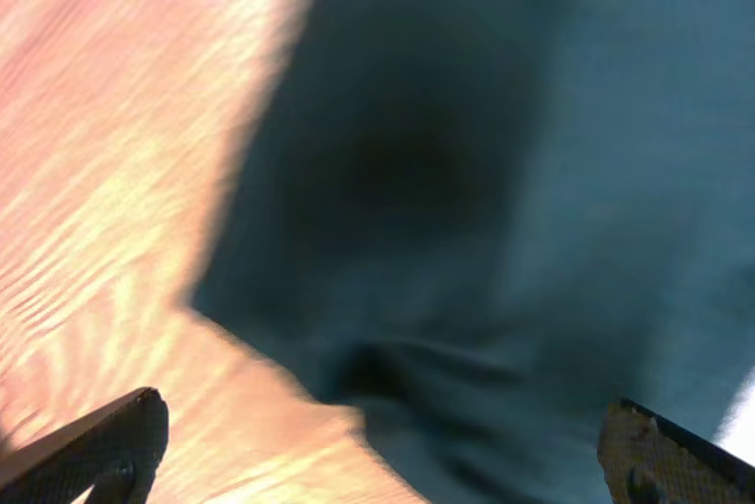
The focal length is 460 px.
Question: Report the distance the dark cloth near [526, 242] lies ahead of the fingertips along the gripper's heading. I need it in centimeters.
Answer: 9 centimeters ahead.

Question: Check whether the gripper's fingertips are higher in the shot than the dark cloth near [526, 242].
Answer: No.

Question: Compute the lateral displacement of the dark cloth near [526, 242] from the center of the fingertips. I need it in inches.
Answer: Probably 2 inches to the right.

